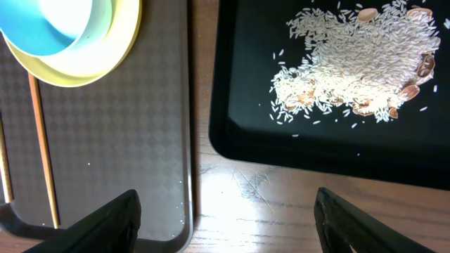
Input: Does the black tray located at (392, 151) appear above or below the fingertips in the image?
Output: The black tray located at (392, 151) appears above the fingertips in the image.
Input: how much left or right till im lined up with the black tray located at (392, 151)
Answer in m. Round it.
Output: 0.17 meters to the right, approximately.
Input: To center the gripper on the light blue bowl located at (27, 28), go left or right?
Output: left
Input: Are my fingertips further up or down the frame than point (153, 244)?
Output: The fingertips are further up in the frame.
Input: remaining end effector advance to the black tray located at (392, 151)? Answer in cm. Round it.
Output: 12 centimeters.
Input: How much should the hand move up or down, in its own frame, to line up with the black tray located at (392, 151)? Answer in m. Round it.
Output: Shift 0.05 meters down.
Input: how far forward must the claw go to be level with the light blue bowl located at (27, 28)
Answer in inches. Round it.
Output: I'd say 8 inches.
